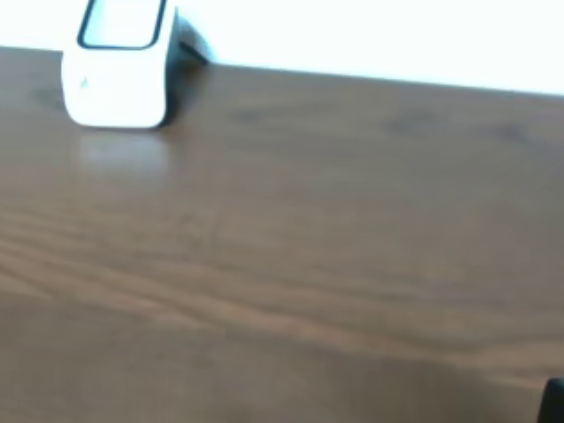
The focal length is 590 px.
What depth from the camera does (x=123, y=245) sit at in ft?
1.249

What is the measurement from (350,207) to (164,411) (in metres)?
0.202

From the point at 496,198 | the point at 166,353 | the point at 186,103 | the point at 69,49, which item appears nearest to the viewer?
the point at 166,353

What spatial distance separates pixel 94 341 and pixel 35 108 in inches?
11.33

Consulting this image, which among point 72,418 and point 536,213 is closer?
point 72,418

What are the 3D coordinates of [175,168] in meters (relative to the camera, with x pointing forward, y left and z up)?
(0.453, 0.084, 0.033)

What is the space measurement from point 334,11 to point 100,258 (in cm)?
32.7

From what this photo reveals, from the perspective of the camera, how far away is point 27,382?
0.294m

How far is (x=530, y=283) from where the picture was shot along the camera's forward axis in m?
0.374

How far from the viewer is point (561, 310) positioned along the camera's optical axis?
0.358m

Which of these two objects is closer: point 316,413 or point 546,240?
point 316,413

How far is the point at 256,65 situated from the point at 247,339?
351mm

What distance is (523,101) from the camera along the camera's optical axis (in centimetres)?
55.9

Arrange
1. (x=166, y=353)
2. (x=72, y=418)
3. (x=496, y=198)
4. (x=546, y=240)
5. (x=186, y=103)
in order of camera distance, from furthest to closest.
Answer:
(x=186, y=103), (x=496, y=198), (x=546, y=240), (x=166, y=353), (x=72, y=418)

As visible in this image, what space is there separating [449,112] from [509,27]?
0.088m

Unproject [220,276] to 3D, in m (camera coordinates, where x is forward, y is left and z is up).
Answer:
(0.364, 0.039, -0.041)

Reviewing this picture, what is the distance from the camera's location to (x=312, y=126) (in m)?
0.510

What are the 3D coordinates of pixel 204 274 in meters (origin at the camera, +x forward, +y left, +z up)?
(0.365, 0.050, -0.040)

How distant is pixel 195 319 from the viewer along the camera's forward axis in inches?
13.20

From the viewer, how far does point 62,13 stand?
0.602m

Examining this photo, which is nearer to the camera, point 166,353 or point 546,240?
point 166,353

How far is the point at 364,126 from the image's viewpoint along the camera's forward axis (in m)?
0.512

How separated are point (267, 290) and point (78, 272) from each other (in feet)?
0.395
